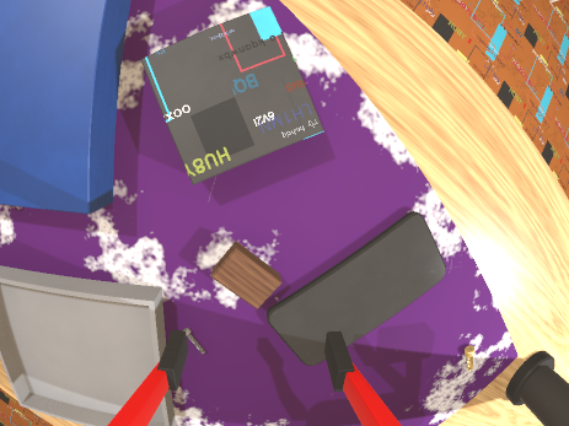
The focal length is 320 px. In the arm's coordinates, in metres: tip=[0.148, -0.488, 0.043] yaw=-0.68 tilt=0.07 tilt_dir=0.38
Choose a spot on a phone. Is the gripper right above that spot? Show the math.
Phone: at (360, 290)
Going straight down, the gripper lands at: (253, 281)
Offset right in the image ≈ 0.091 m
Offset up in the image ≈ -0.017 m
Image right, in the arm's axes = (cos(yaw), sin(yaw)) = (cos(-0.68), sin(-0.68)) = (0.778, -0.629)
Image up, in the arm's axes = (-sin(yaw), cos(yaw)) = (0.629, 0.778)
Move = offset right × image right + offset up × image up = 0.091 × (0.778, -0.629) + (-0.017) × (0.629, 0.778) = (0.060, -0.070) m
Goal = tip + move = (0.148, -0.488) + (0.060, -0.070) = (0.208, -0.558) m
Length of the move = √(0.060² + (-0.070)²) = 0.092 m
Lined up (within 0.02 m)? 0.092 ≥ 0.02, so no
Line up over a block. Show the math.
Block: at (246, 275)
Going straight down, the gripper lands at: (253, 281)
Offset right in the image ≈ -0.006 m
Offset up in the image ≈ 0.006 m
Image right, in the arm's axes = (cos(yaw), sin(yaw)) = (cos(-0.68), sin(-0.68)) = (0.778, -0.629)
Image up, in the arm's axes = (-sin(yaw), cos(yaw)) = (0.629, 0.778)
Move = offset right × image right + offset up × image up = -0.006 × (0.778, -0.629) + 0.006 × (0.629, 0.778) = (-0.001, 0.008) m
Goal = tip + move = (0.148, -0.488) + (-0.001, 0.008) = (0.147, -0.480) m
Length of the move = √((-0.001)² + 0.008²) = 0.008 m
Lined up already (within 0.02 m)? 0.008 < 0.02, so yes
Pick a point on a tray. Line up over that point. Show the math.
Tray: at (75, 341)
Going straight down, the gripper lands at: (253, 281)
Offset right in the image ≈ -0.175 m
Offset up in the image ≈ -0.082 m
Image right, in the arm's axes = (cos(yaw), sin(yaw)) = (cos(-0.68), sin(-0.68)) = (0.778, -0.629)
Image up, in the arm's axes = (-sin(yaw), cos(yaw)) = (0.629, 0.778)
Move = offset right × image right + offset up × image up = -0.175 × (0.778, -0.629) + (-0.082) × (0.629, 0.778) = (-0.188, 0.046) m
Goal = tip + move = (0.148, -0.488) + (-0.188, 0.046) = (-0.040, -0.442) m
Length of the move = √((-0.188)² + 0.046²) = 0.194 m
Lined up already (within 0.02 m)? 0.194 ≥ 0.02, so no
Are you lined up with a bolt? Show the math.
Bolt: at (193, 340)
Going straight down, the gripper lands at: (253, 281)
Offset right in the image ≈ -0.052 m
Offset up in the image ≈ -0.066 m
Image right, in the arm's axes = (cos(yaw), sin(yaw)) = (cos(-0.68), sin(-0.68)) = (0.778, -0.629)
Image up, in the arm's axes = (-sin(yaw), cos(yaw)) = (0.629, 0.778)
Move = offset right × image right + offset up × image up = -0.052 × (0.778, -0.629) + (-0.066) × (0.629, 0.778) = (-0.082, -0.019) m
Goal = tip + move = (0.148, -0.488) + (-0.082, -0.019) = (0.066, -0.507) m
Length of the move = √((-0.082)² + (-0.019)²) = 0.084 m
Lined up (within 0.02 m)? 0.084 ≥ 0.02, so no
